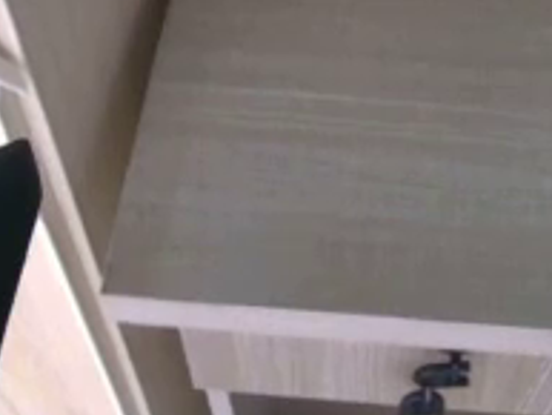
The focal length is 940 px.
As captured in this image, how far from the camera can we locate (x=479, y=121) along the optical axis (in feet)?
1.634

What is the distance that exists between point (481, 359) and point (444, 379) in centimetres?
2.8

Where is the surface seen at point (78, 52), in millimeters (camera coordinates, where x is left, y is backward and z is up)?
(95, -460, 74)

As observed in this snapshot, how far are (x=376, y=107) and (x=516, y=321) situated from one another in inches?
5.51

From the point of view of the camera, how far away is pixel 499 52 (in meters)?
0.525

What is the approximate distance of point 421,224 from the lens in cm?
46.2

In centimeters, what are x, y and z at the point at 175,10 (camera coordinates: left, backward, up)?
(5.7, -54.5, 11.2)

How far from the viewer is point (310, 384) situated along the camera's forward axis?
1.777ft

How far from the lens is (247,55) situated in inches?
20.65

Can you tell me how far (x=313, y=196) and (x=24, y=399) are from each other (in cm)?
33.4

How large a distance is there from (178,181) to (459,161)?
14.2 cm

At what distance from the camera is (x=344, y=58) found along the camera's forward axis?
0.523 meters

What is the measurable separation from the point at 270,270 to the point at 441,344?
0.088 m

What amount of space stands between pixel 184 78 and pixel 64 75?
0.278 feet

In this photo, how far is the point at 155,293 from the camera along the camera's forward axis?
44.4 cm

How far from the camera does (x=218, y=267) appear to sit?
0.450m

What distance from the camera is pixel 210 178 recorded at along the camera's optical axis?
1.570 ft

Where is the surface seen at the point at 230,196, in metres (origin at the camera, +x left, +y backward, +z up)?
(0.023, -0.473, 0.005)
